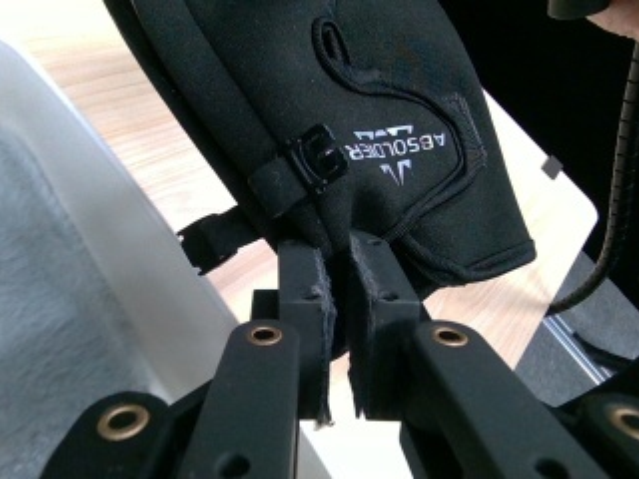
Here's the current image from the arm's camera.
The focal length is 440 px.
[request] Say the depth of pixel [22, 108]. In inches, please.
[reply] 7.5 inches
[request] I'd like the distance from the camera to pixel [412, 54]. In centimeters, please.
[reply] 12.8 centimeters
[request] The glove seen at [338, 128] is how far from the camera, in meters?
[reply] 0.108 meters
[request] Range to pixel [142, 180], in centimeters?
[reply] 28.3 centimeters
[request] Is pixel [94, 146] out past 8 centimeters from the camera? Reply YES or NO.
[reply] YES
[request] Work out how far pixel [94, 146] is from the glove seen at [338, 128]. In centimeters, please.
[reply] 11.9 centimeters
